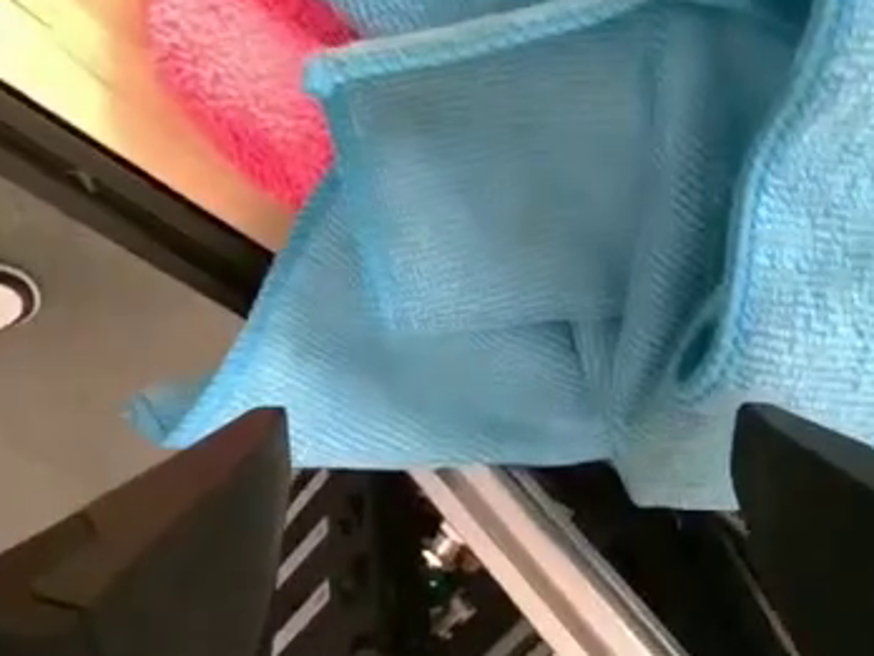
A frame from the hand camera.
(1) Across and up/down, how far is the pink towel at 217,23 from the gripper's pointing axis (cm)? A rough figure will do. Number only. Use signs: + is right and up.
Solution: -7, 5
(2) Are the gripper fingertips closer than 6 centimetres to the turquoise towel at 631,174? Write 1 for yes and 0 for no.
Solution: 0
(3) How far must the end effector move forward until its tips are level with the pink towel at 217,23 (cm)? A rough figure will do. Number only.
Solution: 11
